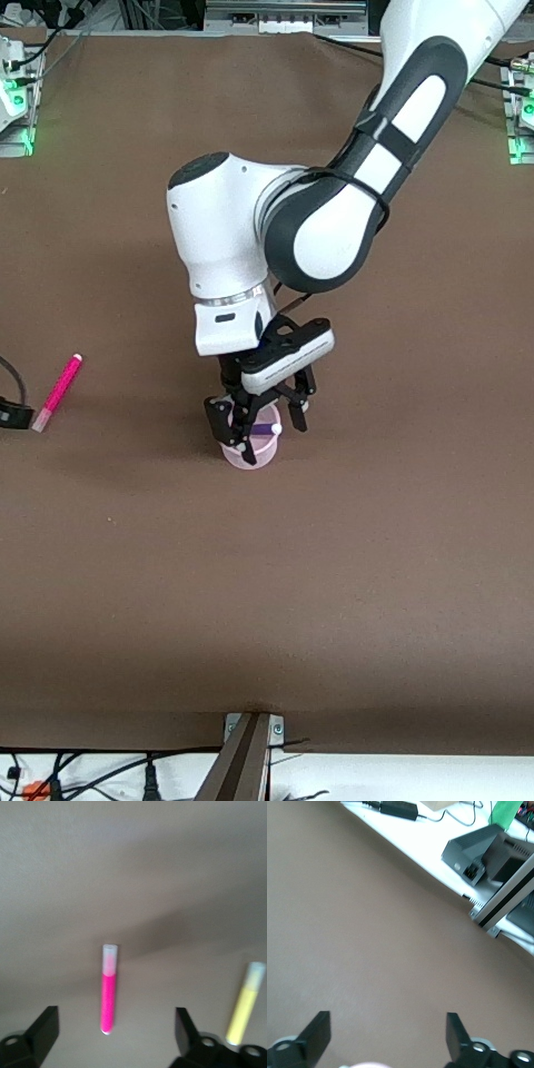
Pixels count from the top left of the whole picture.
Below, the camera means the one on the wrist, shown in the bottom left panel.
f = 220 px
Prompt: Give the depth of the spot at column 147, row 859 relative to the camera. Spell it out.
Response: twenty-one centimetres

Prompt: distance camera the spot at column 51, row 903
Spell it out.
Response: twenty-three centimetres

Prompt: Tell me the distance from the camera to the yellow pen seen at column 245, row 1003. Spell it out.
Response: twenty-eight centimetres

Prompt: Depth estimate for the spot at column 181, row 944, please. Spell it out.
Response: twenty-five centimetres

